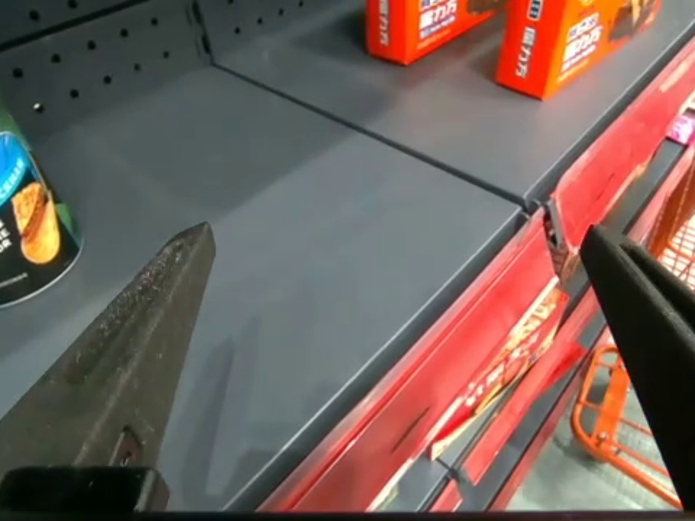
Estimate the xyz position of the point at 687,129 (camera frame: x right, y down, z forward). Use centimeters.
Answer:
(66.0, -25.5, 89.7)

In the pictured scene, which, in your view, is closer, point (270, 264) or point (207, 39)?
point (270, 264)

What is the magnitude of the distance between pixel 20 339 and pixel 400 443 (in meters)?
0.173

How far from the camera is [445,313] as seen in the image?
7.67 inches

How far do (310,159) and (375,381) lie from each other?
15.2cm

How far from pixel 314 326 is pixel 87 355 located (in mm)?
129

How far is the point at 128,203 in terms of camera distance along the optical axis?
271mm

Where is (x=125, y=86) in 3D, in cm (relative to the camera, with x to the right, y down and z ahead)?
(-16.3, -12.8, 35.1)

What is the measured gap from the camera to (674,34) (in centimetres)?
37.1

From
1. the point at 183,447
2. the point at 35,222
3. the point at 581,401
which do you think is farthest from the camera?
the point at 581,401

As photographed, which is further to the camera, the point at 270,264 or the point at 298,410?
the point at 270,264

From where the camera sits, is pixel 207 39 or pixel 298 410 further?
pixel 207 39

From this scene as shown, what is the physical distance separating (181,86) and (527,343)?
452 mm

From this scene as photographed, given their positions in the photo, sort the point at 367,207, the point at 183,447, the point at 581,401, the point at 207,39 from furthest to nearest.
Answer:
1. the point at 581,401
2. the point at 207,39
3. the point at 367,207
4. the point at 183,447

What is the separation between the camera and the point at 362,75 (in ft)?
1.172

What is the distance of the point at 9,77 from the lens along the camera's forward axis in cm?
29.8

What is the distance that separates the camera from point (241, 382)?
191 millimetres

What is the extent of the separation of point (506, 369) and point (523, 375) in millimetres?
98

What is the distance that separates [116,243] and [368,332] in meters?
0.143

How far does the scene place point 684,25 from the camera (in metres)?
0.381

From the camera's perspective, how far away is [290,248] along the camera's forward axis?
240 millimetres

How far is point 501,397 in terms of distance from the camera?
0.616m

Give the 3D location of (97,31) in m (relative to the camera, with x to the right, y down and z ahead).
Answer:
(-0.169, -0.156, 0.325)
